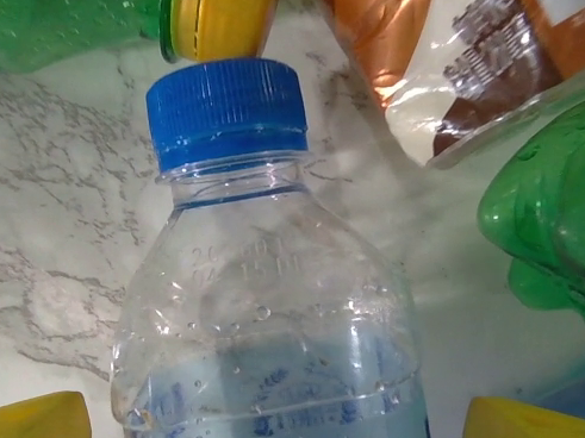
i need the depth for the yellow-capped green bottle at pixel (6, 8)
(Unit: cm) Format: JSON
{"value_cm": 8.4}
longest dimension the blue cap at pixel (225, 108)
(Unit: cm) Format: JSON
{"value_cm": 3.0}
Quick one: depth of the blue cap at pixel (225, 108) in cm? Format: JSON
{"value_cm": 8.4}
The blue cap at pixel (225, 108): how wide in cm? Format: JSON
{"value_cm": 1.7}
